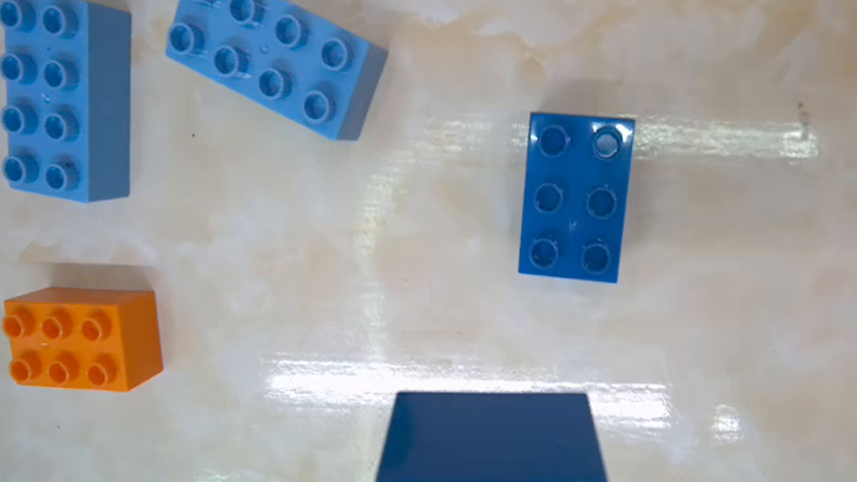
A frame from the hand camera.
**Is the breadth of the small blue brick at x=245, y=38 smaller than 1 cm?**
No

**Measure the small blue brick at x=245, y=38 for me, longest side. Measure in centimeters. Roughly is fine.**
The real-world length of the small blue brick at x=245, y=38 comes to approximately 7 cm.

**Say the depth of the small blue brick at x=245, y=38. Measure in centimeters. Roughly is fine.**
The estimated depth of the small blue brick at x=245, y=38 from the camera is 18 cm.

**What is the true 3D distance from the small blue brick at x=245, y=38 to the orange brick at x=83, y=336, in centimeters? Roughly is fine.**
The distance separating the small blue brick at x=245, y=38 and the orange brick at x=83, y=336 is roughly 12 cm.

